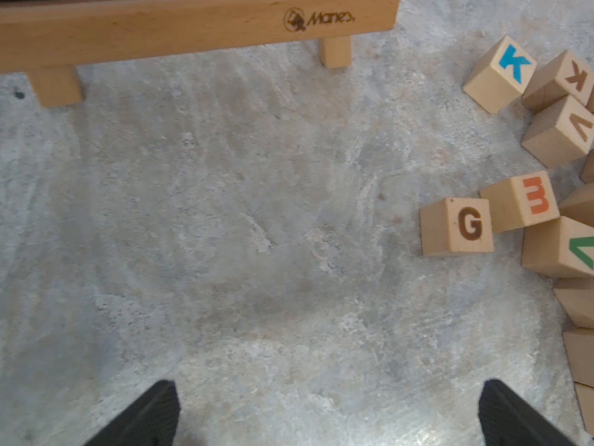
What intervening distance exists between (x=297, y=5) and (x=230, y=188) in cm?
9.5

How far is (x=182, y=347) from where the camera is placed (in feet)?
0.562

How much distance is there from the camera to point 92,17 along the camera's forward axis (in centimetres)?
12.9

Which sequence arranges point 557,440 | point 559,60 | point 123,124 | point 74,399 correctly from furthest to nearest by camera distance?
point 559,60, point 123,124, point 74,399, point 557,440

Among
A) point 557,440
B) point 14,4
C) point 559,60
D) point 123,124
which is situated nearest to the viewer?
point 557,440

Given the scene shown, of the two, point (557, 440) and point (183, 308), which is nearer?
point (557, 440)

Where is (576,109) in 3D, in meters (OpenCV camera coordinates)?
(0.193, -0.073, 0.196)

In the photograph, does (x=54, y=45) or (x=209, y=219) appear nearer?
(x=54, y=45)

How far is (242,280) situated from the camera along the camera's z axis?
180 mm

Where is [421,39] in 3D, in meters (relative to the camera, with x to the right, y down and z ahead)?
(0.092, -0.127, 0.221)

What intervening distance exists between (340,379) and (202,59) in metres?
0.193

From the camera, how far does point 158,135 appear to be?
0.185 meters

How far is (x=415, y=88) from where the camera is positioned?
0.214 m

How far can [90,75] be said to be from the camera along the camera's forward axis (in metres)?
0.185

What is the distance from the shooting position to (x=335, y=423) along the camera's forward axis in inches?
6.91

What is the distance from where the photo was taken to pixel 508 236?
20.8cm

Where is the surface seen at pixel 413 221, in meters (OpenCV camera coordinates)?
(0.076, -0.001, 0.199)

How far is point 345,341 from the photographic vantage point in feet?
0.599

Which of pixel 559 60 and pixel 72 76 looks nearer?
pixel 72 76

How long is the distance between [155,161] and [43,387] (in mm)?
111

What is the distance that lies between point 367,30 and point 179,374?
0.191m

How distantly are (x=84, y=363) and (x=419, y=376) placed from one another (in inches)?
6.91

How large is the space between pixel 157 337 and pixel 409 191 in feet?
0.539
